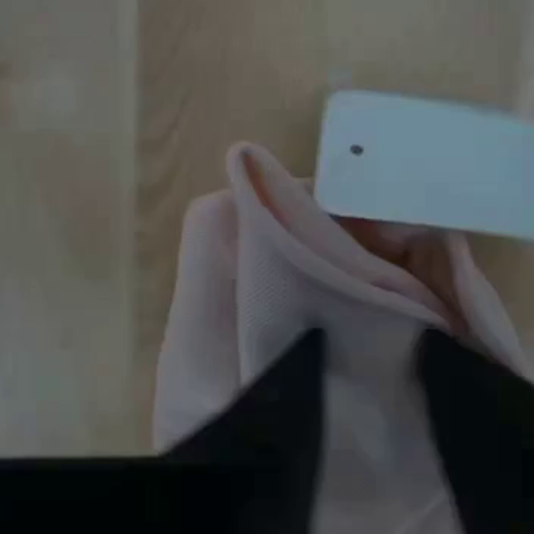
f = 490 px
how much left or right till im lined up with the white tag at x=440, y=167 0.9 cm to the right, more or less.
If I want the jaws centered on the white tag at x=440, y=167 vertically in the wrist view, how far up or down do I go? Around 4.2 cm up, I think.
